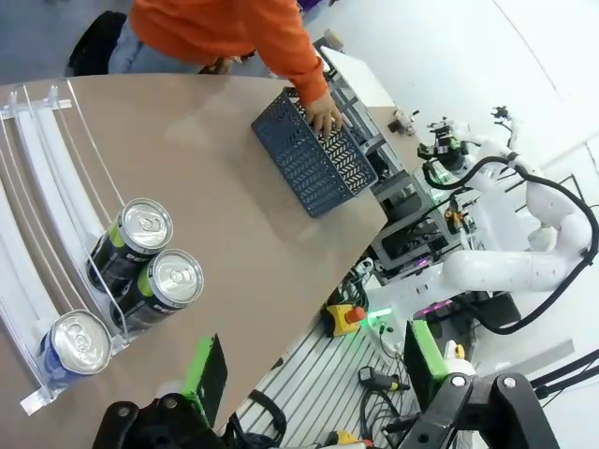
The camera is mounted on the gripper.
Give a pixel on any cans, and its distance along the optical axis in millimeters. (175, 278), 296 mm
